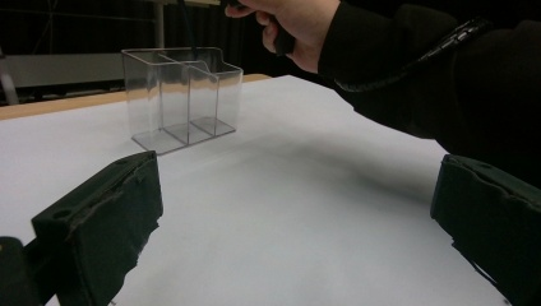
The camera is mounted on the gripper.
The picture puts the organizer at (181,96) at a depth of 29.9 centimeters.
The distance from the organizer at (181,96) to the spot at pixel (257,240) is 17.4 centimeters.
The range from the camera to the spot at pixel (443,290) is 20.9 centimeters.
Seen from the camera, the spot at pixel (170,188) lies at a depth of 26.7 centimeters.
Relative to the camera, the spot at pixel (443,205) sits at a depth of 8.5 centimeters.
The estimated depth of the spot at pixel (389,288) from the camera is 20.4 centimeters.
